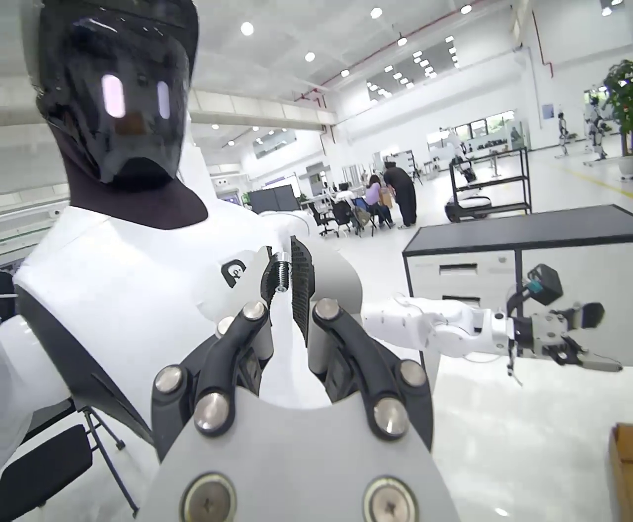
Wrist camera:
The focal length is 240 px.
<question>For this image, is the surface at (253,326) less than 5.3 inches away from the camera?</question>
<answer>yep</answer>
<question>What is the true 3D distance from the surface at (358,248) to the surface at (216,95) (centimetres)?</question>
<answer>approximately 438.2 centimetres</answer>
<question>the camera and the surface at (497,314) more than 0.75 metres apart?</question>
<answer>nope</answer>
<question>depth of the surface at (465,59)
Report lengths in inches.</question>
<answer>approximately 183.3 inches</answer>
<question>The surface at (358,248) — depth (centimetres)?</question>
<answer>approximately 417.5 centimetres</answer>
